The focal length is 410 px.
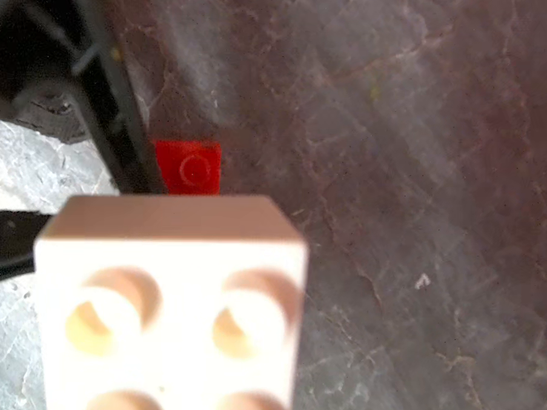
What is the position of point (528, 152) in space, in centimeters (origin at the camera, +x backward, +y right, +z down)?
(-16.9, 8.2, -1.7)

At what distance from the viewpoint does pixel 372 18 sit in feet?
0.49

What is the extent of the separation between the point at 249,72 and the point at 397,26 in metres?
0.05

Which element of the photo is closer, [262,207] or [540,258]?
[262,207]

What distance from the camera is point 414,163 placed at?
0.16m

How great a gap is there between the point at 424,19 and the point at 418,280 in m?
0.08

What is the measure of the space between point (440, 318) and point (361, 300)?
0.03 m

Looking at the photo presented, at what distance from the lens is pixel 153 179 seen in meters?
0.08

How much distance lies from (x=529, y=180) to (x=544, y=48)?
41 millimetres

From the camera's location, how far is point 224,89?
14.1 cm

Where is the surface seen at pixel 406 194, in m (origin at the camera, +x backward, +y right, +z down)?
(-0.163, 0.043, -0.004)

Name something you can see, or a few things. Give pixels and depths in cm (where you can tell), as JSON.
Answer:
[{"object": "red end brick", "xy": [189, 168], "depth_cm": 12.1}, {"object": "white brick", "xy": [172, 336]}]

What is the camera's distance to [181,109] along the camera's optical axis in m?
0.14

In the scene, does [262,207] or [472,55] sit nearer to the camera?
[262,207]

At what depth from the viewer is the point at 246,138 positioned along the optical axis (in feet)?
0.48

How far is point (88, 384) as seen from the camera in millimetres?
55

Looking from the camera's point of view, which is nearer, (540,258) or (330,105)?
(330,105)

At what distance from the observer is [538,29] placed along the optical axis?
16.1 cm
